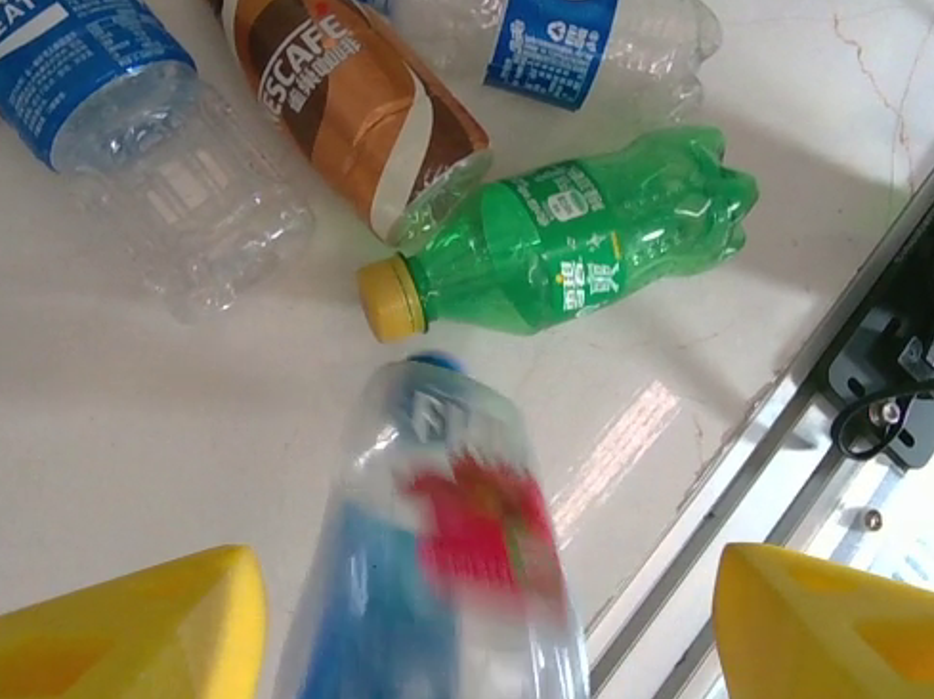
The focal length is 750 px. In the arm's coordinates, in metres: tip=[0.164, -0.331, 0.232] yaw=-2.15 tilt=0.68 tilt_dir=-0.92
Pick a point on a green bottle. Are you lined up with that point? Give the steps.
Green bottle: at (600, 239)
Going straight down, the gripper lands at: (349, 491)
Gap right in the picture: about 0.082 m
Gap up in the picture: about 0.090 m
Picture right, in the arm's axes = (cos(yaw), sin(yaw)) = (cos(-2.15), sin(-2.15)) = (-0.547, -0.837)
Picture up, in the arm's axes = (-sin(yaw), cos(yaw)) = (0.837, -0.547)
Move = gap right * picture right + gap up * picture up = 0.082 * (-0.547, -0.837) + 0.090 * (0.837, -0.547) = (0.030, -0.118) m
New position = tip + move = (0.164, -0.331) + (0.030, -0.118) = (0.194, -0.449) m
Length of the move = sqrt(0.030^2 + (-0.118)^2) = 0.122 m
Lined up (within 0.02 m)? 0.122 >= 0.02, so no
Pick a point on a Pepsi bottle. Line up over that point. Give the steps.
Pepsi bottle: at (552, 10)
Going straight down, the gripper lands at: (349, 491)
Gap right in the picture: about 0.068 m
Gap up in the picture: about 0.179 m
Picture right, in the arm's axes = (cos(yaw), sin(yaw)) = (cos(-2.15), sin(-2.15)) = (-0.547, -0.837)
Picture up, in the arm's axes = (-sin(yaw), cos(yaw)) = (0.837, -0.547)
Move = gap right * picture right + gap up * picture up = 0.068 * (-0.547, -0.837) + 0.179 * (0.837, -0.547) = (0.113, -0.155) m
New position = tip + move = (0.164, -0.331) + (0.113, -0.155) = (0.277, -0.486) m
Length of the move = sqrt(0.113^2 + (-0.155)^2) = 0.192 m
Lined up before the move (within 0.02 m)? 0.192 >= 0.02, so no
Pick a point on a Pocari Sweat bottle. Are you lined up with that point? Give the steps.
Pocari Sweat bottle: at (75, 58)
Going straight down, the gripper lands at: (349, 491)
Gap right in the picture: about -0.094 m
Gap up in the picture: about 0.139 m
Picture right, in the arm's axes = (cos(yaw), sin(yaw)) = (cos(-2.15), sin(-2.15)) = (-0.547, -0.837)
Picture up, in the arm's axes = (-sin(yaw), cos(yaw)) = (0.837, -0.547)
Move = gap right * picture right + gap up * picture up = -0.094 * (-0.547, -0.837) + 0.139 * (0.837, -0.547) = (0.168, 0.003) m
New position = tip + move = (0.164, -0.331) + (0.168, 0.003) = (0.332, -0.328) m
Length of the move = sqrt(0.168^2 + 0.003^2) = 0.168 m
Lined up (within 0.02 m)? 0.168 >= 0.02, so no
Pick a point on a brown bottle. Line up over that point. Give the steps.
Brown bottle: at (333, 67)
Going straight down, the gripper lands at: (349, 491)
Gap right in the picture: about -0.014 m
Gap up in the picture: about 0.147 m
Picture right, in the arm's axes = (cos(yaw), sin(yaw)) = (cos(-2.15), sin(-2.15)) = (-0.547, -0.837)
Picture up, in the arm's axes = (-sin(yaw), cos(yaw)) = (0.837, -0.547)
Move = gap right * picture right + gap up * picture up = -0.014 * (-0.547, -0.837) + 0.147 * (0.837, -0.547) = (0.131, -0.069) m
New position = tip + move = (0.164, -0.331) + (0.131, -0.069) = (0.295, -0.400) m
Length of the move = sqrt(0.131^2 + (-0.069)^2) = 0.148 m
Lined up before the move (within 0.02 m)? 0.148 >= 0.02, so no
